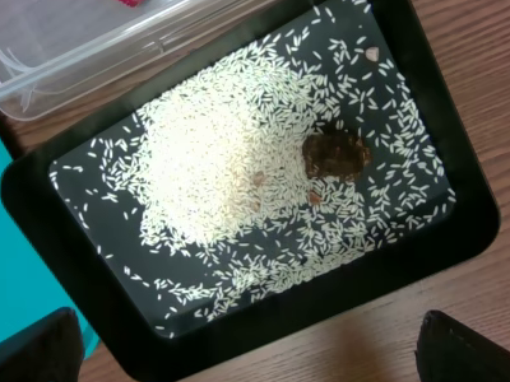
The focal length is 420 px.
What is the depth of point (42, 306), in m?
0.33
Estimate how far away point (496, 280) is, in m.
0.30
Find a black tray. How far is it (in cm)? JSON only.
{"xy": [158, 359], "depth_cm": 31.7}
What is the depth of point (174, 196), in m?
0.29
